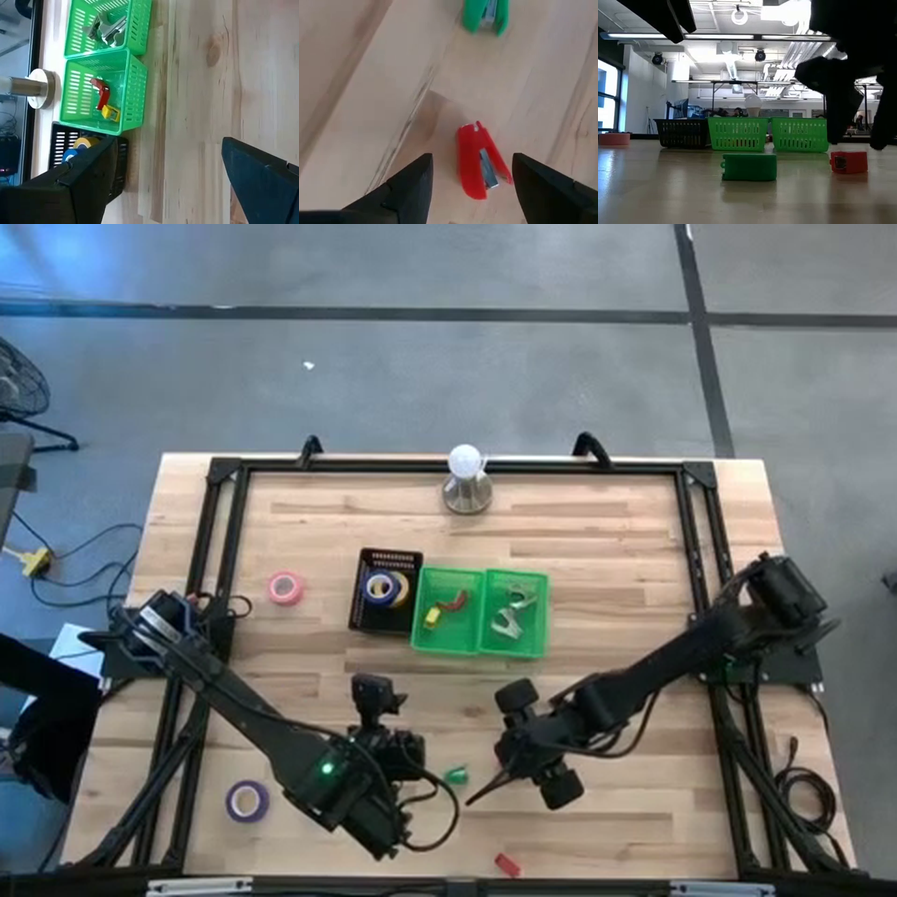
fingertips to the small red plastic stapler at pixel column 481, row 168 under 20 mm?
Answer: Yes
